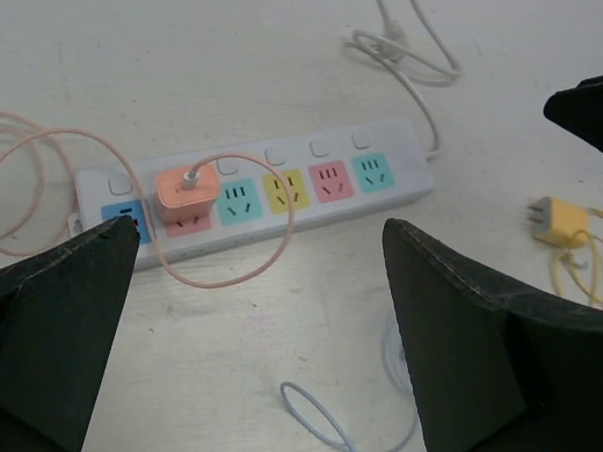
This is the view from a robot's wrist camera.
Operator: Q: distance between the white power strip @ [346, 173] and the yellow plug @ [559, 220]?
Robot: 22.7 cm
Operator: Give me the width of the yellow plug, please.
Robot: 5.0 cm
